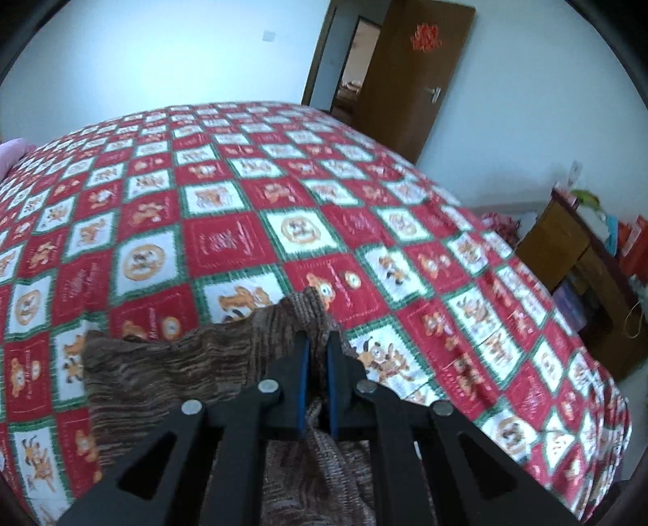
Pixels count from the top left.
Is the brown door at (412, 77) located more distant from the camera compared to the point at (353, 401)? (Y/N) Y.
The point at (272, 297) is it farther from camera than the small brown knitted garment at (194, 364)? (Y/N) Y.
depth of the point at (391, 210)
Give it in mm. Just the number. 412
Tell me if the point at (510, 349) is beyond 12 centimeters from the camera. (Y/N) Y.
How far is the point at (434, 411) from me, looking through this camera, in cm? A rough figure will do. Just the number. 6
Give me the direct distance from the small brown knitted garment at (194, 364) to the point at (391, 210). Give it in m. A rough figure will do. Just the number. 0.39
